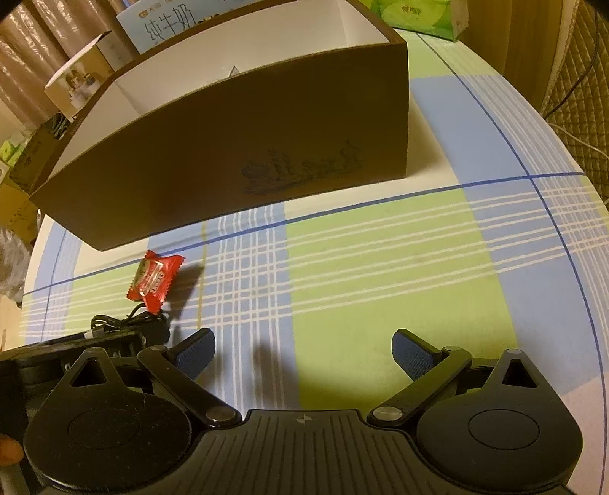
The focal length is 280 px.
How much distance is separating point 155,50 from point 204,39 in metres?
0.074

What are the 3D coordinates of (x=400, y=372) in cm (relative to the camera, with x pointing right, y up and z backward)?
(5.9, -6.7, -16.0)

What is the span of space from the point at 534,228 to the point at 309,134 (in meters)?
0.188

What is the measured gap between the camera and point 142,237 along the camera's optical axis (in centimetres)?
26.3

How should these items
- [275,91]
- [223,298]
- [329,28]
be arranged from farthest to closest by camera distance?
1. [329,28]
2. [223,298]
3. [275,91]

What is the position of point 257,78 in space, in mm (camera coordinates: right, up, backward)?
(-25, 102, -131)

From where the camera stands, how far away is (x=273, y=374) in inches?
7.04

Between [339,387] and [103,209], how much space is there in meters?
0.248

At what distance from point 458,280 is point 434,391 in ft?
0.426

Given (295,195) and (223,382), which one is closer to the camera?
(223,382)

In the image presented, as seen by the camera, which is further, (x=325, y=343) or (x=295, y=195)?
(x=295, y=195)

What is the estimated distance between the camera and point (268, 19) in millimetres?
260

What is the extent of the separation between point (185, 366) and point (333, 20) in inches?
15.70

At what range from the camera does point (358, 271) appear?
0.195 metres

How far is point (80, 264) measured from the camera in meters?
0.286

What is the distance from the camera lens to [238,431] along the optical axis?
51 mm

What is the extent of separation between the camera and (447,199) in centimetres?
20.0

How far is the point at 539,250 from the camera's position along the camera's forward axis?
162mm

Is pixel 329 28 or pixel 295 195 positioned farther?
pixel 329 28

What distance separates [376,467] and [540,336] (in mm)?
177

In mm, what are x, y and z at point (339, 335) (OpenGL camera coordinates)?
(23, -47, -180)

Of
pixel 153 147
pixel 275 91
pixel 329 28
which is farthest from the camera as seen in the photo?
pixel 329 28

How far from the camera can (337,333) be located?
0.593 feet
